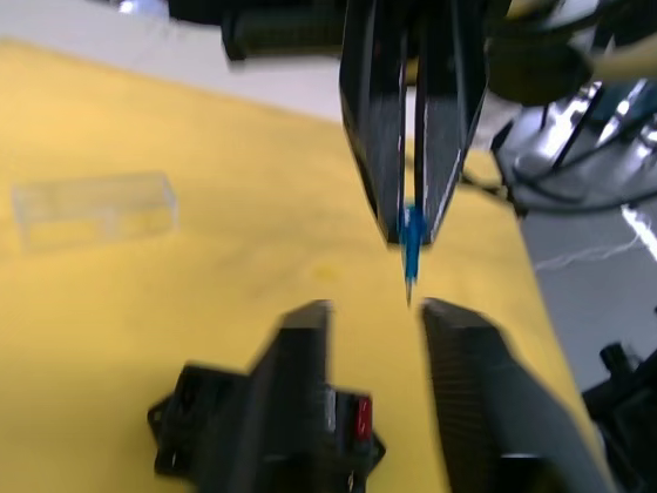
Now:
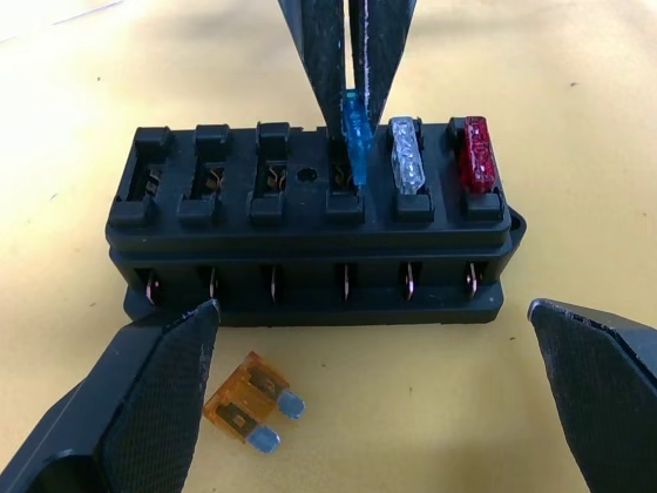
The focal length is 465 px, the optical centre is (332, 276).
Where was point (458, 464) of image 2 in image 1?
out of view
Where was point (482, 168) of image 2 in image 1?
[364, 425]
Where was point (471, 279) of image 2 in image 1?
[350, 483]
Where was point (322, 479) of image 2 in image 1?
out of view
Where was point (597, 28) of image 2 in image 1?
hidden
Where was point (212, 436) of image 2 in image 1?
out of view
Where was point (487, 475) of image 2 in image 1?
out of view
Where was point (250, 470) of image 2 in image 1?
out of view
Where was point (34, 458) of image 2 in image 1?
on the gripper
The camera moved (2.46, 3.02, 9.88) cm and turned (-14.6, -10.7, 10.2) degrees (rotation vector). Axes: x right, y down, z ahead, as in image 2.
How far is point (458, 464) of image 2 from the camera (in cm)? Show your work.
In image 1: out of view, so can't triangulate
Depth by eye: about 9.8 cm
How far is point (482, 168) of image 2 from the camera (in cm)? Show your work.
In image 1: (364, 425)
Lens distortion: small
Without the rotation = (364, 425) rotated by (14.6, 10.7, -10.2) degrees = (465, 289)
Parallax in y = 289 - 168 = 121 px
Pixels from centre = 289 - 276 = 13 px
Depth = (focal length * move down - pixels from centre * move ahead) / parallax = (465 * 3.02 - 13 * 9.88) / 121 = (1404.3 - 128.44) / 121 = 1275.86 / 121 = 10.5 cm
